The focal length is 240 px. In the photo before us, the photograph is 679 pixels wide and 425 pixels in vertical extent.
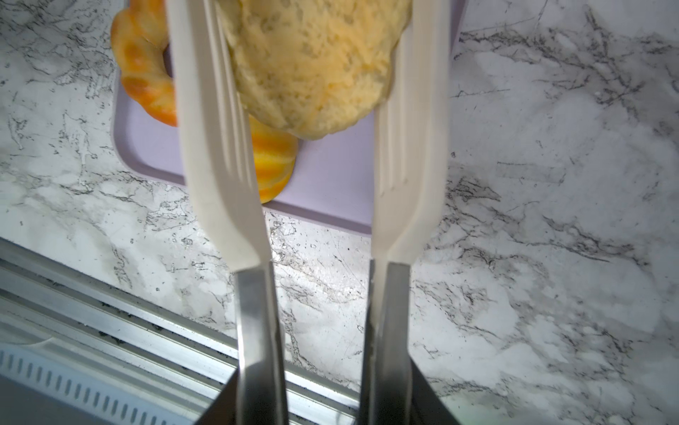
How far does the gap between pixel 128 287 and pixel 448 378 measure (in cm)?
32.3

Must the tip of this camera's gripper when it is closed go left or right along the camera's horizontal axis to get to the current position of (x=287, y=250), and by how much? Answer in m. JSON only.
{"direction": "left", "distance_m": 0.039}

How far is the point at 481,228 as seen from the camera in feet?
0.69

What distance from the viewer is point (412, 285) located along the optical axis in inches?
8.66

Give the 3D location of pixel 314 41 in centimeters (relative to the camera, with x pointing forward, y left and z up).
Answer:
(7.4, 0.5, 4.7)

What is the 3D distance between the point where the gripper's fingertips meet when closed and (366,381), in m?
0.04

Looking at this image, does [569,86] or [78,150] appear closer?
[569,86]

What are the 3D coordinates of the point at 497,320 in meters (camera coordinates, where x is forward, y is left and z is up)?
(0.219, -0.155, -0.101)

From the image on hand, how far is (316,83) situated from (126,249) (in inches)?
10.25

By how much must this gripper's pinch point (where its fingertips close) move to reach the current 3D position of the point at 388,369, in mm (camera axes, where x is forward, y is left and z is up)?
(-36, -16, 12)

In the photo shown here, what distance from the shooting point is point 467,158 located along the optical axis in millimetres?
206

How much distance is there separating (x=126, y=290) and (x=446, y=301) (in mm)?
312

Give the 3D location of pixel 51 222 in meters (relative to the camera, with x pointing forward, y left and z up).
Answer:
(0.235, 0.275, -0.017)

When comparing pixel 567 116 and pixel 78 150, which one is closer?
pixel 567 116

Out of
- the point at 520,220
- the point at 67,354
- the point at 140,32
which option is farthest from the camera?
the point at 67,354

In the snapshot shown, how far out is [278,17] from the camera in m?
0.07

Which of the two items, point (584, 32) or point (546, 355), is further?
point (546, 355)

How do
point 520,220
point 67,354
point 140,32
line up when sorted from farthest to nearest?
point 67,354 → point 520,220 → point 140,32

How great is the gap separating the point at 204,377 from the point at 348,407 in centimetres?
14.9

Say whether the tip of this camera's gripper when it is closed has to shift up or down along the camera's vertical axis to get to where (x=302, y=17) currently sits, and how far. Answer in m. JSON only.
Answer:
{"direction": "up", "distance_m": 0.103}

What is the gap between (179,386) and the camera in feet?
0.81

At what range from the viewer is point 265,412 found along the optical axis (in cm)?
5.6

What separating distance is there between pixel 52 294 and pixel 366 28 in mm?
367

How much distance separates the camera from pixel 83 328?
24.6cm

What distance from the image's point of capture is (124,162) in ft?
0.68

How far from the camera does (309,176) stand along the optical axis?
21.2 centimetres

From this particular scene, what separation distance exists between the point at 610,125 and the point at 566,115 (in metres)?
0.04
